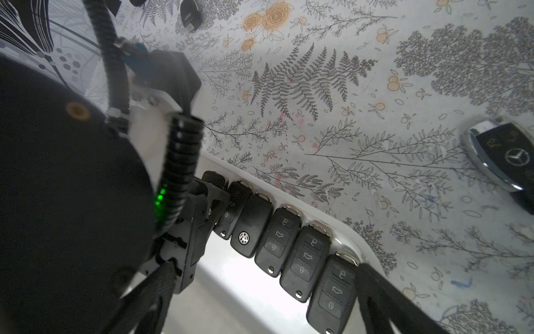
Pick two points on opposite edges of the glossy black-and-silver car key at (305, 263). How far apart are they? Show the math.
Actual span ≈ 3.2 cm
Opposite edges: (289, 256), (320, 270)
Apparent span = √((320 − 289)² + (270 − 256)²) = 34 px
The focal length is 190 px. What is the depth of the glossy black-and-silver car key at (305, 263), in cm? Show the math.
Depth = focal length × actual span ÷ apparent span = 190 × 3.2 ÷ 34 = 17.9 cm
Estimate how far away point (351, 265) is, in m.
0.171
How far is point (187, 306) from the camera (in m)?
0.212
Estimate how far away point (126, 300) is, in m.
0.067
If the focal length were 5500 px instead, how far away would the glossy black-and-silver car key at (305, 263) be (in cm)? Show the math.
Depth = focal length × actual span ÷ apparent span = 5500 × 3.2 ÷ 34 = 517.6 cm
